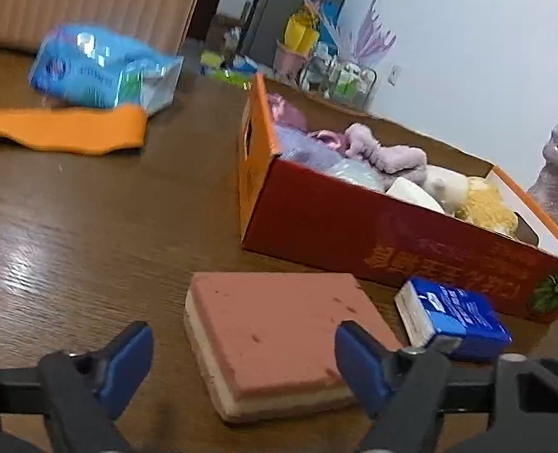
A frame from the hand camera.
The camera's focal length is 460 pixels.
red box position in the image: (371, 238)
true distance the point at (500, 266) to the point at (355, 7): 2648 millimetres
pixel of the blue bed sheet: not in the image
